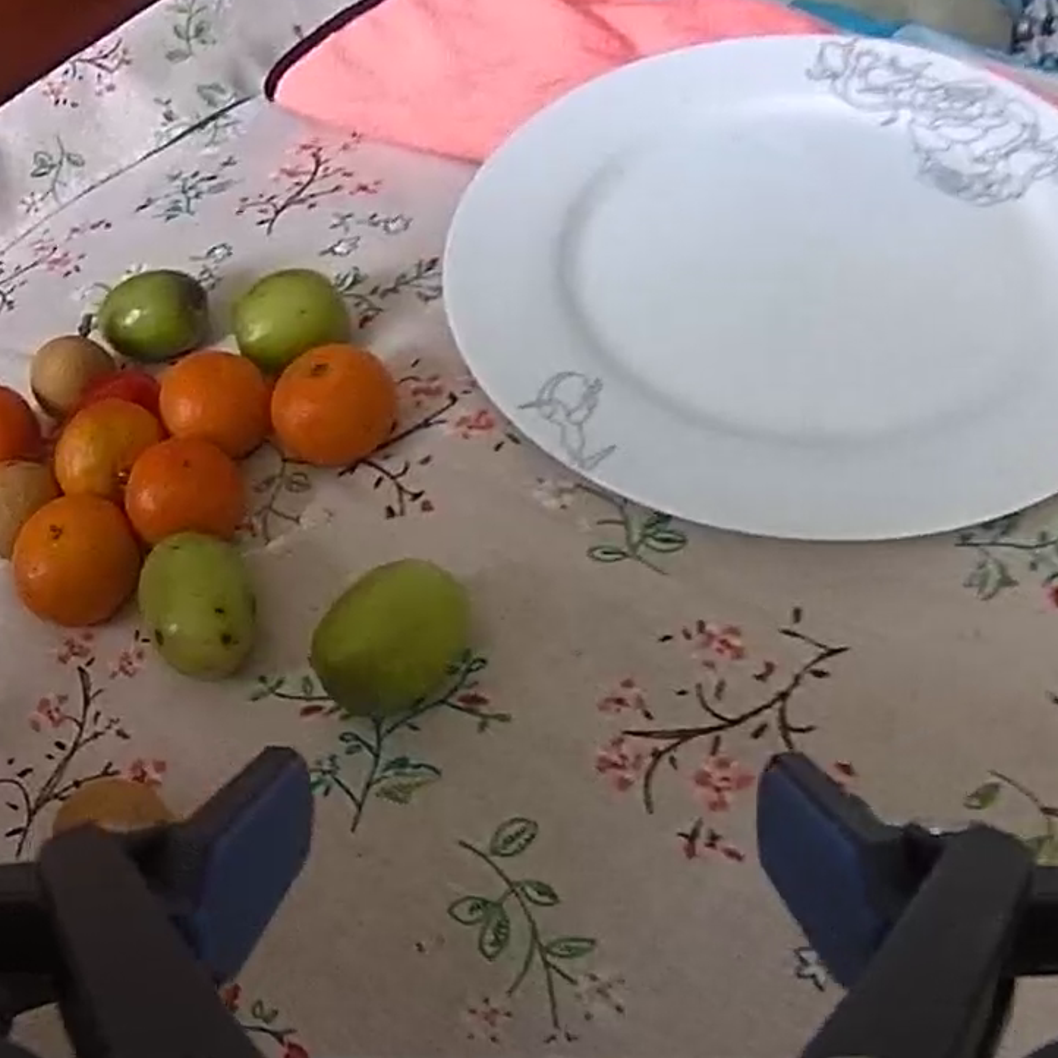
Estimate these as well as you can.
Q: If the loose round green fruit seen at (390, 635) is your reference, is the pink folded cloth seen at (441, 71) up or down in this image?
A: up
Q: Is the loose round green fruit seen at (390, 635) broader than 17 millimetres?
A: yes
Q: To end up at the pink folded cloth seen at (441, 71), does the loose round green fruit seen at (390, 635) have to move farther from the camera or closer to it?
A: farther
